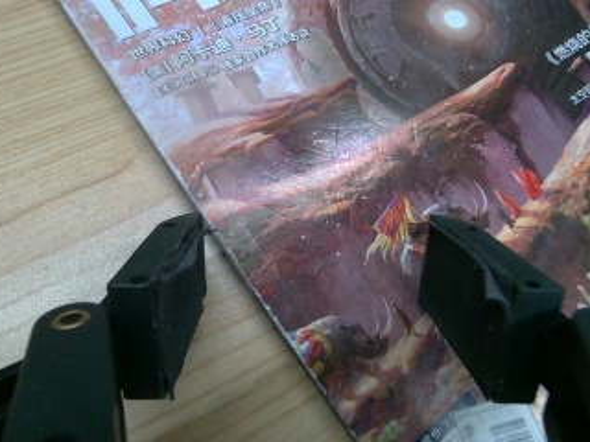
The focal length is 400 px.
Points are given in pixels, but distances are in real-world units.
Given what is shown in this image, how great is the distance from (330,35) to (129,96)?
0.073 m

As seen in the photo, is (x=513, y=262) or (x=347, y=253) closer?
(x=513, y=262)

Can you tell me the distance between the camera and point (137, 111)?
12.3 cm

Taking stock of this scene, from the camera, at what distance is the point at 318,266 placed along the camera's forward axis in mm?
105

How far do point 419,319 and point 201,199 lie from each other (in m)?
0.066

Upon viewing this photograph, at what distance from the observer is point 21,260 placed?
101 mm

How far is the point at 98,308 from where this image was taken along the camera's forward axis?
0.064m

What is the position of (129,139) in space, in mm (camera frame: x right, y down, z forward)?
(-51, -25, 121)

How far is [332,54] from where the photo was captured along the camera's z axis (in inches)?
5.52

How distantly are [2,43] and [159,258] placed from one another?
0.373 feet

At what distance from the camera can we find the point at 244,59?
135mm

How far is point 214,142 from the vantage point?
12.1cm

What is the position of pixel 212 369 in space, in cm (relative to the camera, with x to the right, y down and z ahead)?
(-2.0, 3.7, 9.8)

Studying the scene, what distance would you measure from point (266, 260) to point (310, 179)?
2.5cm

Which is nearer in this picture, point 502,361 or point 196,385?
point 502,361

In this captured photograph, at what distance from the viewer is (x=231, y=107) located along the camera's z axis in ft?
0.416

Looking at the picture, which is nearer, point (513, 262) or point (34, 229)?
point (513, 262)

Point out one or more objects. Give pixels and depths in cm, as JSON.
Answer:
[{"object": "white barcode sticker", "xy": [495, 424], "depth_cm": 8.7}]
